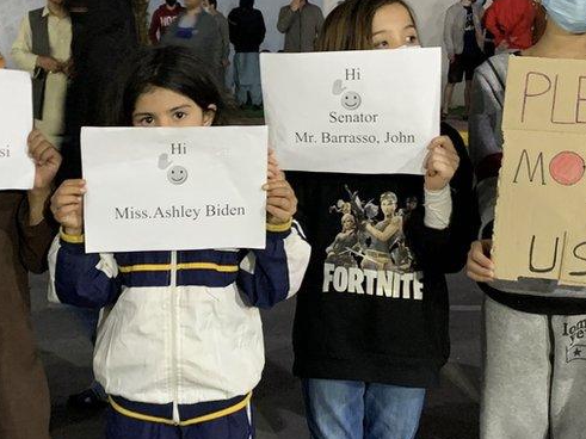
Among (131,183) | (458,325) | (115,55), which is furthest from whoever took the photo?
(458,325)

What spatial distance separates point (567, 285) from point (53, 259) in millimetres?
1287

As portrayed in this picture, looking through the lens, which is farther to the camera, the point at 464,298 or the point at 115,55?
the point at 464,298

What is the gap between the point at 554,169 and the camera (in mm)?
2043

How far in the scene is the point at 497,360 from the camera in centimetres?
240

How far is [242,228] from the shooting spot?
2.17 metres

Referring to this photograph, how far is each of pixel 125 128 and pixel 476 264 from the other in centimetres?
90

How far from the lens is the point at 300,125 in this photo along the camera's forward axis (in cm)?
235

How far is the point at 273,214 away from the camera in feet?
7.18

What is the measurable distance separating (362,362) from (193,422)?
1.66 ft

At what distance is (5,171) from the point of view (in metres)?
2.30

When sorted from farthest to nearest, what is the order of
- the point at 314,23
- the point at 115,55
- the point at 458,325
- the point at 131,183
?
the point at 314,23, the point at 458,325, the point at 115,55, the point at 131,183

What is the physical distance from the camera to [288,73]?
2.33m

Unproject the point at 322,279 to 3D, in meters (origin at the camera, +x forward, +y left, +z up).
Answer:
(2.49, -0.08, -0.17)

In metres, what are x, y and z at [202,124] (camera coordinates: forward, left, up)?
(2.31, 0.24, 0.25)

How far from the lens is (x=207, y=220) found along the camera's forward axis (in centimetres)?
216

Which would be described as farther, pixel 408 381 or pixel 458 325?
pixel 458 325

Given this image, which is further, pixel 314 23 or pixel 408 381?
pixel 314 23

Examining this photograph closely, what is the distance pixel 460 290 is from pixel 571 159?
390 cm

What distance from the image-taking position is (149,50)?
231cm

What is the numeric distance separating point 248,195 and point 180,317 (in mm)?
346

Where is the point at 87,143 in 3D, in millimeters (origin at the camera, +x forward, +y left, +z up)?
(2093, 483, 178)

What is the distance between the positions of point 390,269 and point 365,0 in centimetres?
74
